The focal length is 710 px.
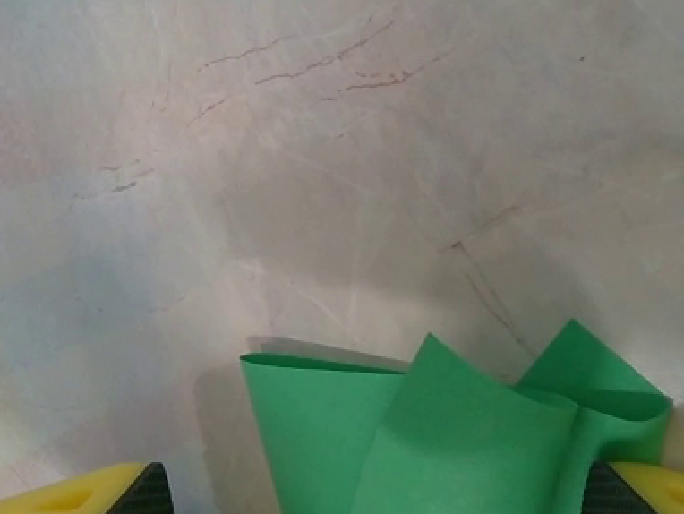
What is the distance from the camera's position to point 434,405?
90mm

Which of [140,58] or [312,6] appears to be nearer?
[312,6]

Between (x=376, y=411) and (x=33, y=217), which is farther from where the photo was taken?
(x=33, y=217)

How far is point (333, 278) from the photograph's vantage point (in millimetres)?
114

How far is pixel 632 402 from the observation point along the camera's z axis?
0.279 ft

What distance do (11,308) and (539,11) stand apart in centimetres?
18.2

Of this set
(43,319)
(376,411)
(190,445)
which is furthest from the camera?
(43,319)

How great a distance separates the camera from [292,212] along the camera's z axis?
0.115 m

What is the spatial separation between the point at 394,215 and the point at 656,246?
1.45 inches

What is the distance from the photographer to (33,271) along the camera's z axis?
19.0 cm

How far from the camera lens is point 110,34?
0.134 metres

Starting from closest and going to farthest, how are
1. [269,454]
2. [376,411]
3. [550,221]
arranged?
[550,221] < [376,411] < [269,454]

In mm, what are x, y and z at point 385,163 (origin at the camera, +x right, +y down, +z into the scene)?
(6, -13, 99)

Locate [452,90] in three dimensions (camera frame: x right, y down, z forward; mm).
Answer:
(14, -21, 88)

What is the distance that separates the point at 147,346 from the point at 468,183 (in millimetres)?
97

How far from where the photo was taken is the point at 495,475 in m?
0.086

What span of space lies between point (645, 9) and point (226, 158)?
0.074 metres

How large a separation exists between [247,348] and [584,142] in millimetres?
79

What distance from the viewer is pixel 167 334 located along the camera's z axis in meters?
0.154

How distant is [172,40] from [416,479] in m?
0.083

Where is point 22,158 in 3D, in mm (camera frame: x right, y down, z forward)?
(-78, -24, 174)

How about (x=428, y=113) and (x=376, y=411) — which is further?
(x=376, y=411)

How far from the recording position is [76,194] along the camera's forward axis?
6.37 inches
